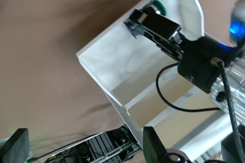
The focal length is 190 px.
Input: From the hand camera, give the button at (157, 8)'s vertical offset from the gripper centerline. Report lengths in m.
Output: 0.139 up
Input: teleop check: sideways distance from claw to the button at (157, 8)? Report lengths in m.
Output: 0.120 to the right
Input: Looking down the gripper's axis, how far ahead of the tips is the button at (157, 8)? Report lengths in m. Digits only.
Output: 0.215
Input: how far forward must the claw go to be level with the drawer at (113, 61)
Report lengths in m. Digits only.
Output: 0.300
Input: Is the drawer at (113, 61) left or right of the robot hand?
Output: right
